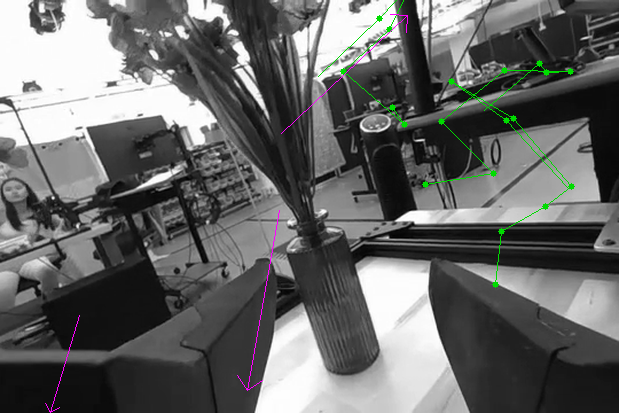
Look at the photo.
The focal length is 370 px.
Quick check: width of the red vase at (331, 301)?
5.0 cm
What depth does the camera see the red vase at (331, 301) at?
29.5 cm
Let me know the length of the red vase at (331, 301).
12.0 cm
